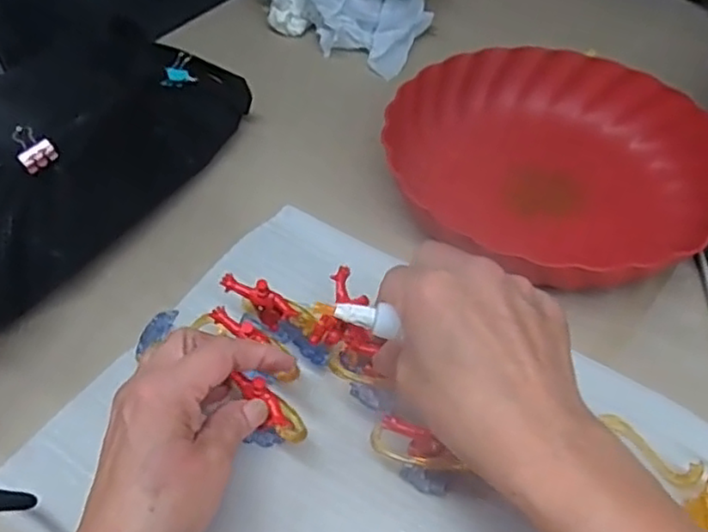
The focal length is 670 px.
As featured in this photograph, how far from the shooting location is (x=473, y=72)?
1.865 feet

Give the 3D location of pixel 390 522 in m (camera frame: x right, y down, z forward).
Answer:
(0.020, 0.139, 0.349)

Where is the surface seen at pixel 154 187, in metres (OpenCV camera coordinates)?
(-0.144, -0.055, 0.487)

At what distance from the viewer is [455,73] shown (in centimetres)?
56.4

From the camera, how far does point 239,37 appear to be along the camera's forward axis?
2.116 feet

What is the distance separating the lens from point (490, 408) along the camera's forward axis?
25.6 cm

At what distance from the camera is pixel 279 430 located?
1.149 feet

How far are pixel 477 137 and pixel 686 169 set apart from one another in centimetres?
16.0

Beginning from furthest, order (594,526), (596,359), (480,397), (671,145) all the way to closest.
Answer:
(671,145) > (596,359) > (480,397) > (594,526)

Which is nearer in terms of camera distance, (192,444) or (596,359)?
(192,444)

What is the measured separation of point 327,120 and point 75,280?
25.3 centimetres

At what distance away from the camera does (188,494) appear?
0.286 meters

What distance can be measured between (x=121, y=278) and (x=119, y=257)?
0.016 meters

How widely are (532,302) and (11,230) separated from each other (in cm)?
29.9

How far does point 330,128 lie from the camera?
0.582 meters

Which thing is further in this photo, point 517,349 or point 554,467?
point 517,349

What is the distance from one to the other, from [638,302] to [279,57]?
0.383 metres

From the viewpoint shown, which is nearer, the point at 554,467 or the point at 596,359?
the point at 554,467

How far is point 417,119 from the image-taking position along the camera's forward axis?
1.798 ft

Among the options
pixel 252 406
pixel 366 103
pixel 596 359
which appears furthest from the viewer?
pixel 366 103

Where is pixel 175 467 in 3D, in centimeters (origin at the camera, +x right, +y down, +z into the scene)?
(-7.9, 8.9, 28.6)

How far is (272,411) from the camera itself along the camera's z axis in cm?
35.4

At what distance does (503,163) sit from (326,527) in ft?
1.078
